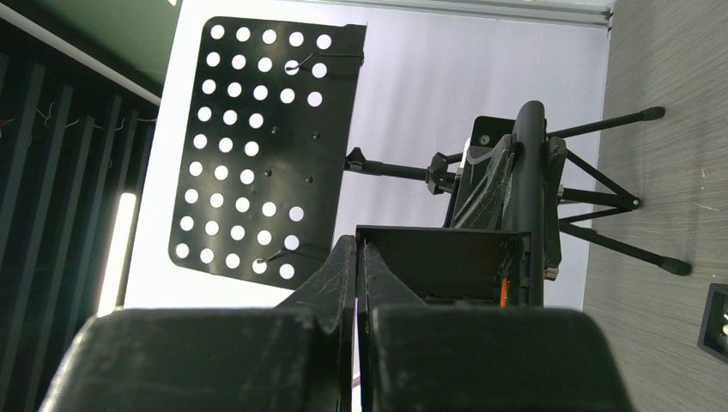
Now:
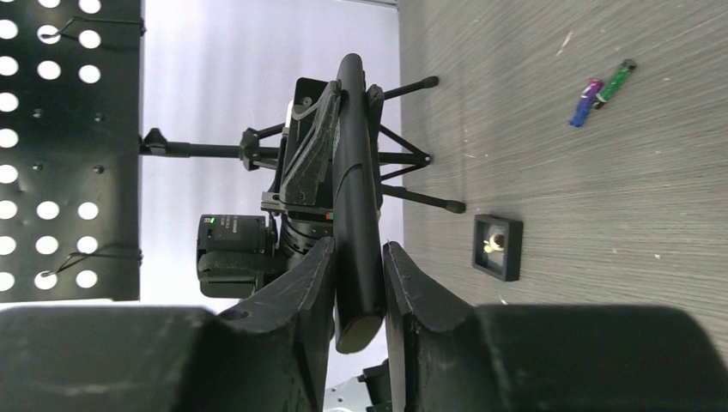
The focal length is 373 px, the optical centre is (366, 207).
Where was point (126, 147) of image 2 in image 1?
[333, 162]
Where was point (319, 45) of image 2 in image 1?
[511, 70]
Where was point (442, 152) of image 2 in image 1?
[659, 197]
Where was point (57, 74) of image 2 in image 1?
[292, 99]
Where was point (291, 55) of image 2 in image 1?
[479, 80]
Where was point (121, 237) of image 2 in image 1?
[317, 240]
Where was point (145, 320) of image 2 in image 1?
on the gripper
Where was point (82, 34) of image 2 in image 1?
[314, 66]
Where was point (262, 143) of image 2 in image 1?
[449, 169]
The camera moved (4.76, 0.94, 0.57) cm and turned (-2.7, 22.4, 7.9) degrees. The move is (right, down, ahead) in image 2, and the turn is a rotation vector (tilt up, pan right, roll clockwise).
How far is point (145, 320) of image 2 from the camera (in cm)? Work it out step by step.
Match in image 1: it moves with the camera, so can't triangulate
Depth ≈ 3.3 cm
